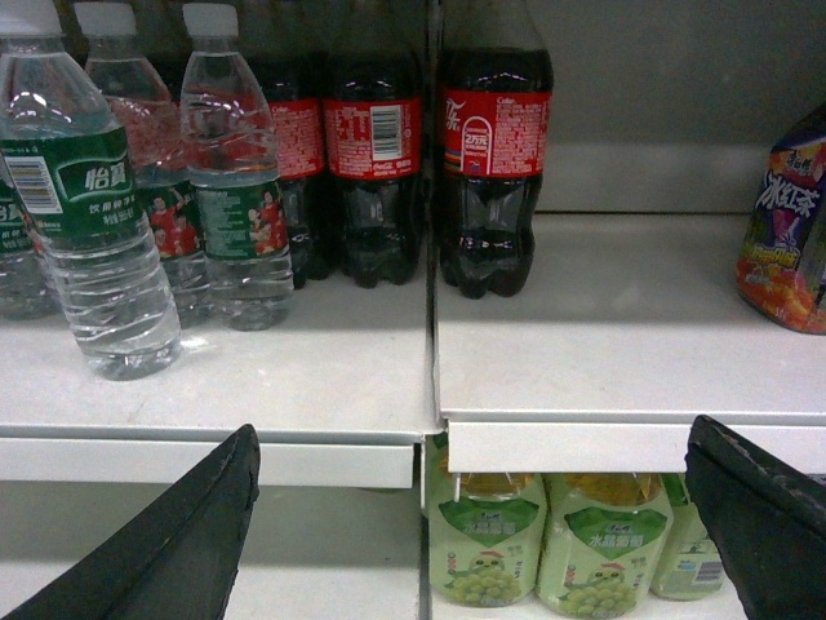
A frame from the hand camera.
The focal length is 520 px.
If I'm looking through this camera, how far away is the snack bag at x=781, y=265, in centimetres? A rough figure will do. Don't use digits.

Thirty-eight centimetres.

